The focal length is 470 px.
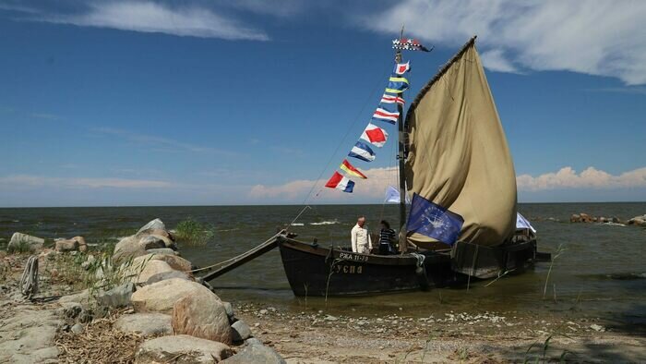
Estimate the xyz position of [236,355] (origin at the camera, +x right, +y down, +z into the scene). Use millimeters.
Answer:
(-946, 1897, 5113)

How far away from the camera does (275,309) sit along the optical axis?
11.5 metres

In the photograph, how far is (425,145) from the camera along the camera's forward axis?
610 inches

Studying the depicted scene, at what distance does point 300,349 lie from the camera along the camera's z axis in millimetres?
7535

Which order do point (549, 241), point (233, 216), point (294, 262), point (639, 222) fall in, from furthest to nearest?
point (233, 216)
point (639, 222)
point (549, 241)
point (294, 262)

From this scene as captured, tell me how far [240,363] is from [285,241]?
22.5ft

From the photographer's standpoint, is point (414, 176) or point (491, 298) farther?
point (414, 176)

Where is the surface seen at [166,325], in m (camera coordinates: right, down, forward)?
(-1.99, 1.83, 5.93)

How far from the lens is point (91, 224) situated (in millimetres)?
46562

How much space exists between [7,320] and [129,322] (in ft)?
5.60

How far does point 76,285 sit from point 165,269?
1.77 meters

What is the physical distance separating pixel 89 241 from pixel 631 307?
27.2 metres

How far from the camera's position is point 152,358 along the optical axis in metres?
4.99

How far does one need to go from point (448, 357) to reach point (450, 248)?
26.0ft

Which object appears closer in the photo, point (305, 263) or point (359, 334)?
point (359, 334)

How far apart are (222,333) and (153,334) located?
2.78 feet

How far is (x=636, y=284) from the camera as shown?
47.8 feet

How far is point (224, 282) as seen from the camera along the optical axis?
612 inches

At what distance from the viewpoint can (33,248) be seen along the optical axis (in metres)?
17.3

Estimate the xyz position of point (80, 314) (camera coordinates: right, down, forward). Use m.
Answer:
(-3.26, 1.78, 6.28)

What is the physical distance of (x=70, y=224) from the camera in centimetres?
4688

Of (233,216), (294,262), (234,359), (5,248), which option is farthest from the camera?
(233,216)
